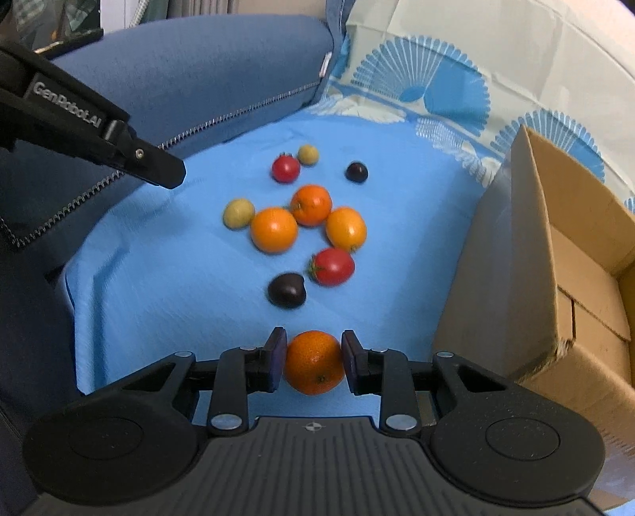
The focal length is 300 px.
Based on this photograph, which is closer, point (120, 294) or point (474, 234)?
point (120, 294)

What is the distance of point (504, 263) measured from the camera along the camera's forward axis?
157mm

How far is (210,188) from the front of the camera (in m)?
0.284

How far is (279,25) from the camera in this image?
35.6cm

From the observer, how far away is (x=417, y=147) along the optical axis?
420mm

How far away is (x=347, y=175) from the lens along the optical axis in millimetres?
338

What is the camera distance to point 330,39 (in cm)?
45.1

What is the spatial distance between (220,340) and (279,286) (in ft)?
0.184

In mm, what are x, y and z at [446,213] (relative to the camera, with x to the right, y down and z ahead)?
(161, -65, 332)

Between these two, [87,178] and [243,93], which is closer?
[87,178]

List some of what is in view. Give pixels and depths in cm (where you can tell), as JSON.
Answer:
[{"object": "red tomato", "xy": [332, 267], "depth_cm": 22.4}, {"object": "blue cloth", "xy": [159, 278], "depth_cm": 20.9}, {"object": "dark plum", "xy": [287, 291], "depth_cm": 20.6}, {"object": "fan-patterned cloth", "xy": [437, 79], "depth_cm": 44.1}, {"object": "open cardboard box", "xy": [556, 258]}, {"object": "blue denim cushion", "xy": [191, 72], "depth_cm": 24.9}]

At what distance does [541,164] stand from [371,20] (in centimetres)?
41.2

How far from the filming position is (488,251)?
0.658ft

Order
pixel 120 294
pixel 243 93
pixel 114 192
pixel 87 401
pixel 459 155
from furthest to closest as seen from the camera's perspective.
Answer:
pixel 459 155 > pixel 243 93 > pixel 114 192 > pixel 120 294 > pixel 87 401

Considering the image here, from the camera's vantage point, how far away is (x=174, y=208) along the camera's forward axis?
25.5 cm

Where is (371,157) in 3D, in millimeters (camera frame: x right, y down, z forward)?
(77, -148, 380)

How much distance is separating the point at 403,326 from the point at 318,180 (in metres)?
0.192

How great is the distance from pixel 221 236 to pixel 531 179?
25.5cm
